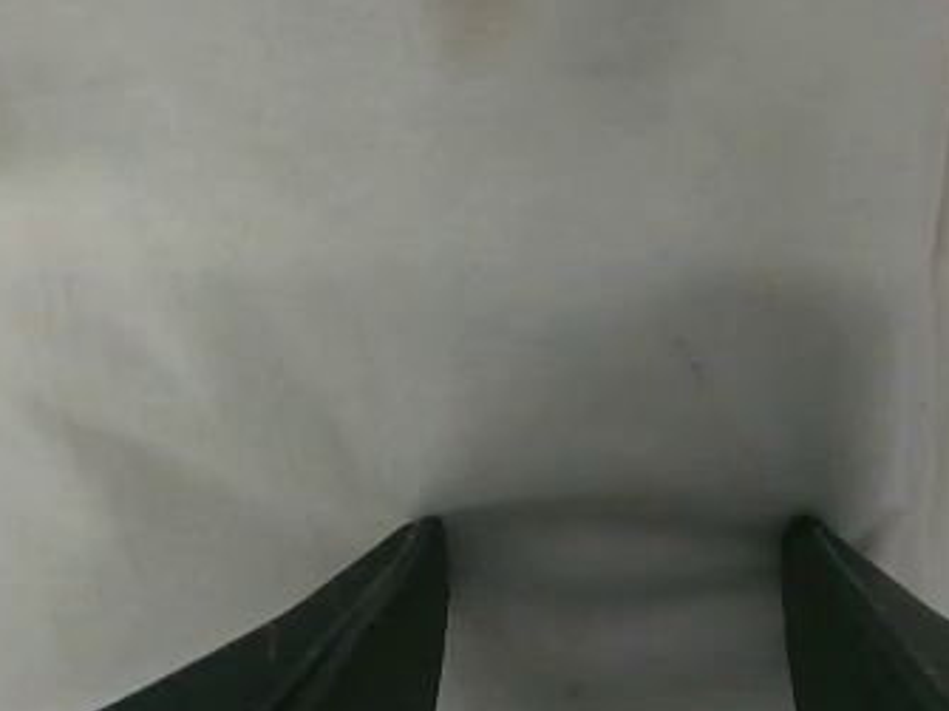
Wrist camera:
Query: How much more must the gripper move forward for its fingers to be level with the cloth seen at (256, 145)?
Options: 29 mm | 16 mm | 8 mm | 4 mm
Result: 29 mm
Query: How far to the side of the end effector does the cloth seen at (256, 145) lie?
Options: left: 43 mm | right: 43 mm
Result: left: 43 mm
